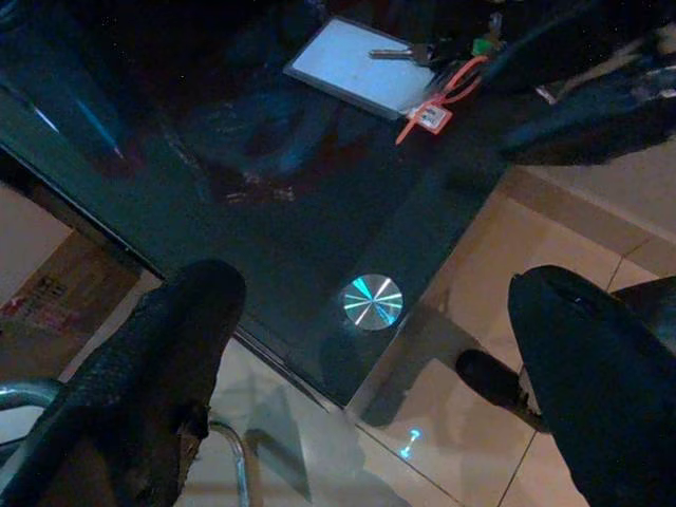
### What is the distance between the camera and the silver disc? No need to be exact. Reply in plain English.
Estimated at 208 millimetres.

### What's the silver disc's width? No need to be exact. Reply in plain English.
Around 29 millimetres, I'd say.

